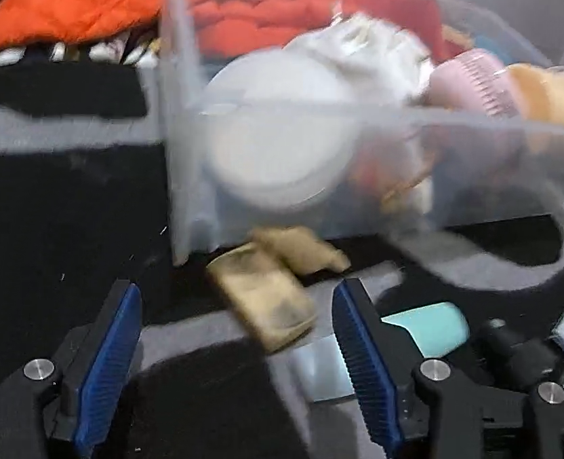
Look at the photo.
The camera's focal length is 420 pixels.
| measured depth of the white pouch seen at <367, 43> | 7.8 inches |
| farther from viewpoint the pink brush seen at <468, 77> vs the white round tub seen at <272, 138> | The pink brush |
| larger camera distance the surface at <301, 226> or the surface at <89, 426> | The surface at <301, 226> |
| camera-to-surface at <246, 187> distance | 5.5 inches |
